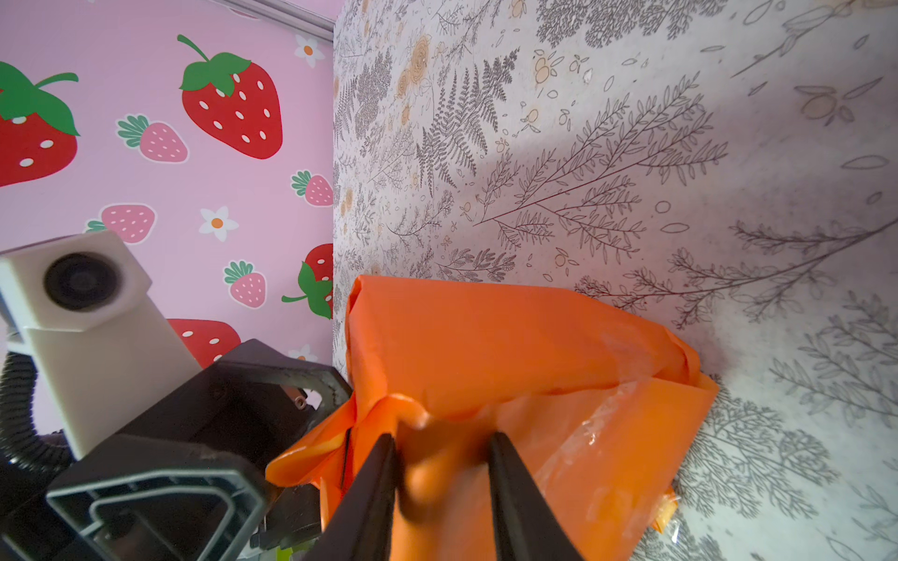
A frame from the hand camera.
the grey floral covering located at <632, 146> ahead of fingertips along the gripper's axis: 116 mm
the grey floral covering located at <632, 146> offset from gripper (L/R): 98 mm right
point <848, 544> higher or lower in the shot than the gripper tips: Lower
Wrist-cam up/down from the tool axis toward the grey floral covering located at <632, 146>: Up
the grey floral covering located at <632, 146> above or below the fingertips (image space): Above
